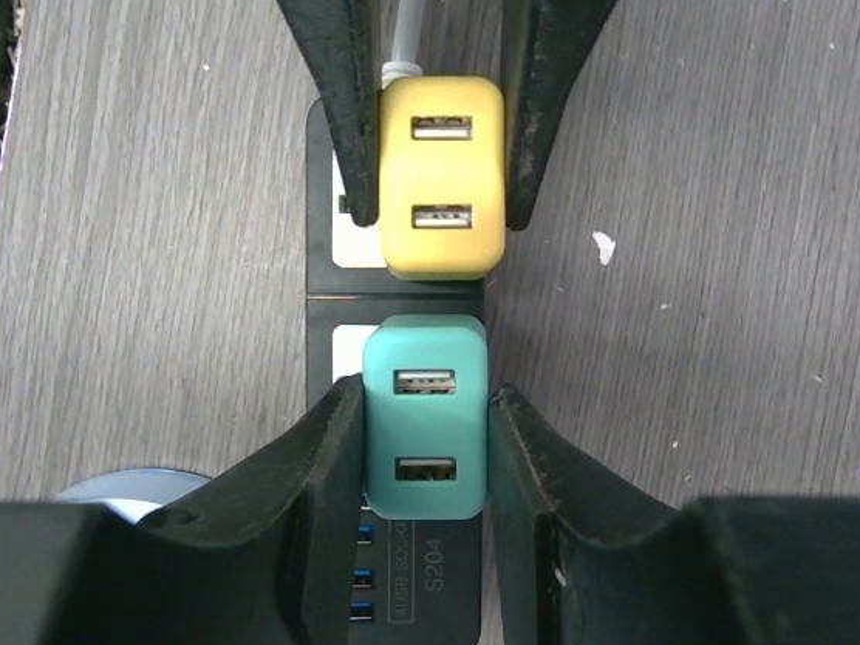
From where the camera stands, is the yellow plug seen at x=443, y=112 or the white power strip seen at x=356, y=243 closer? the yellow plug
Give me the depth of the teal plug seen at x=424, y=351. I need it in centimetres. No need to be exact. 14cm
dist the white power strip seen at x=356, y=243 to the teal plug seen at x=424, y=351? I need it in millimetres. 54mm
